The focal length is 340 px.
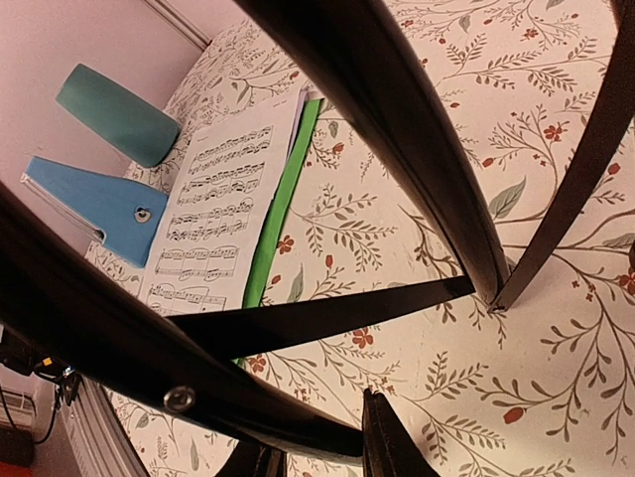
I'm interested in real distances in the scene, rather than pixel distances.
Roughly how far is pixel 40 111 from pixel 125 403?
62.8 cm

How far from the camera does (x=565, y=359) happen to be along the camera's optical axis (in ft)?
0.428

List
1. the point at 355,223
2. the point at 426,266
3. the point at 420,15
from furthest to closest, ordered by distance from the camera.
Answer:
the point at 420,15 → the point at 355,223 → the point at 426,266

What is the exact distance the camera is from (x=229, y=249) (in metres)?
0.307

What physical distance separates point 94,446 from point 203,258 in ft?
1.085

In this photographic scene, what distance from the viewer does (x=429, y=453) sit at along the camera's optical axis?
150mm

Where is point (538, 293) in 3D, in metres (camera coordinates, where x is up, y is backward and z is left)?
(-0.030, -0.152, -0.116)

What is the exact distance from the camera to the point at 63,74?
0.537m

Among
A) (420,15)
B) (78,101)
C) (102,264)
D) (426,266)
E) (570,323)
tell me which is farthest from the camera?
(102,264)

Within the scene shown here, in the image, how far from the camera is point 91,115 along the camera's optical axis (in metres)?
0.416

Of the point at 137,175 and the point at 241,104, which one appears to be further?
the point at 137,175

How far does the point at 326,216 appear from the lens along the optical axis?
0.259 metres

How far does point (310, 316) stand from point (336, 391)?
13.6 cm

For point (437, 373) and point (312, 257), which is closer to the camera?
point (437, 373)

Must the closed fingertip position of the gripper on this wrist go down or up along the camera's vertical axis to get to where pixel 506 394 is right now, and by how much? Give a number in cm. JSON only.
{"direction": "down", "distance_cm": 2.8}

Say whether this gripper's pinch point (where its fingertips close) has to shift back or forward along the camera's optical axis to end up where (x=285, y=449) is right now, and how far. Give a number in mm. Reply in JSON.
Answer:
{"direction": "back", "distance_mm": 25}

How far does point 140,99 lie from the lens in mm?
470

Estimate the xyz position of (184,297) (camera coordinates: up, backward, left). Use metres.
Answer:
(-0.062, -0.321, 0.137)

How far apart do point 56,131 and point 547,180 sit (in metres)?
0.837

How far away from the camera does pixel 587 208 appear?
15.0cm

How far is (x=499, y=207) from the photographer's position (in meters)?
0.183

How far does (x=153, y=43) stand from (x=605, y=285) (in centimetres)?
92.1

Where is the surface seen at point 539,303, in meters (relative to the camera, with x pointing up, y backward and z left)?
(-0.035, -0.150, -0.116)

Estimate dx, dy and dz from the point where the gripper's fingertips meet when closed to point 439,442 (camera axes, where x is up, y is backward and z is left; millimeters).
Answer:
(-57, -56, -62)

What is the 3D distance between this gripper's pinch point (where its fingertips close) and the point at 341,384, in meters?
0.111

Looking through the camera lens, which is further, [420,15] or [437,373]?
[420,15]

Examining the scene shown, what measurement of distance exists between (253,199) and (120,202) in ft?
0.656
